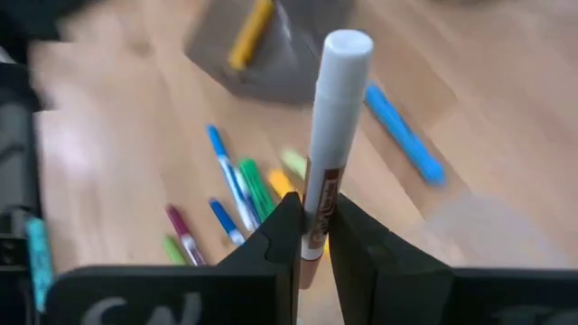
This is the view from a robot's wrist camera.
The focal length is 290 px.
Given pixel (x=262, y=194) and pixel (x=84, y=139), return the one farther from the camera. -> Pixel (x=84, y=139)
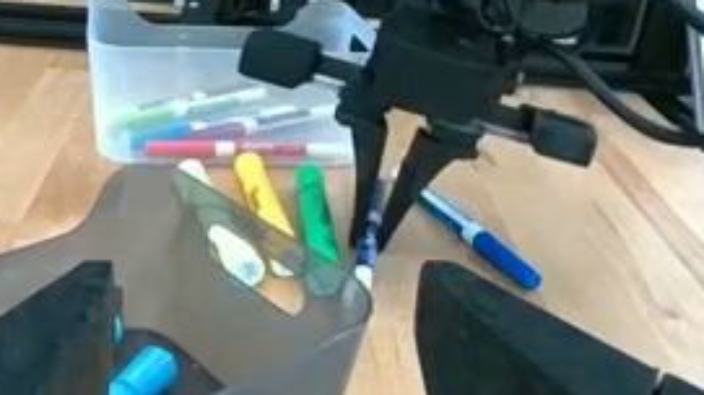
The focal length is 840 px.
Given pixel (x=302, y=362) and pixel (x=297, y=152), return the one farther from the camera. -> Pixel (x=297, y=152)
